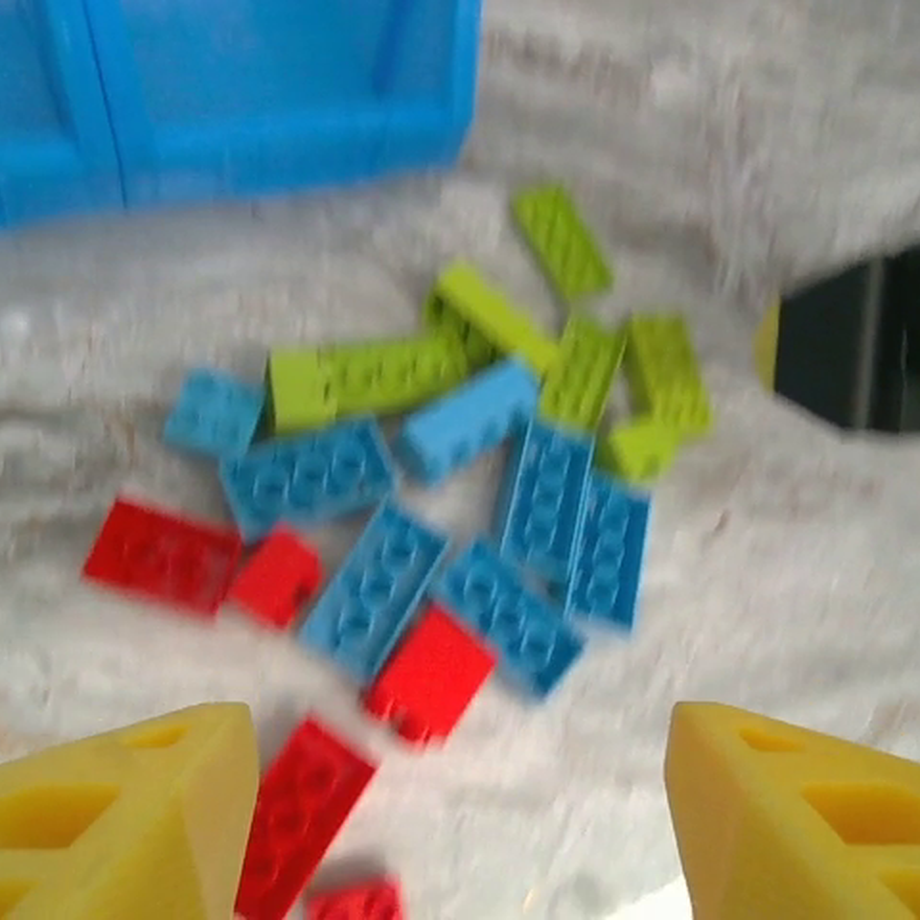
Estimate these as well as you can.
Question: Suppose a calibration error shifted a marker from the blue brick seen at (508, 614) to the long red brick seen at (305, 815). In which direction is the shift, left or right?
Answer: Left.

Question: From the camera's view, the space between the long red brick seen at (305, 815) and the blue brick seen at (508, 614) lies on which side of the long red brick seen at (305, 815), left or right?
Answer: Right.

